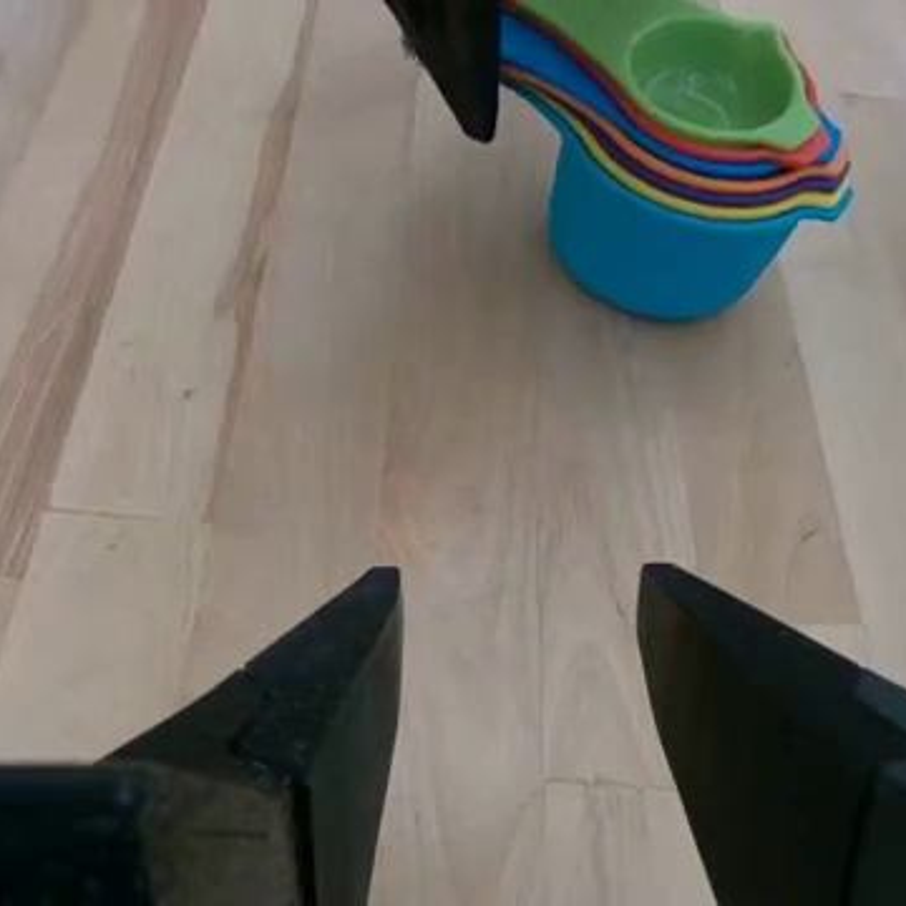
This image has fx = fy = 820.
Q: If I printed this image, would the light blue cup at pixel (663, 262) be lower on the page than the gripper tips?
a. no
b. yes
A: a.
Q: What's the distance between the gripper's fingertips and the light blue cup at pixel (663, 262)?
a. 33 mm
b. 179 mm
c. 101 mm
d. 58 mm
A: b.
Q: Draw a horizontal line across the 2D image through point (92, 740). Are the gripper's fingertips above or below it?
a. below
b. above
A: b.
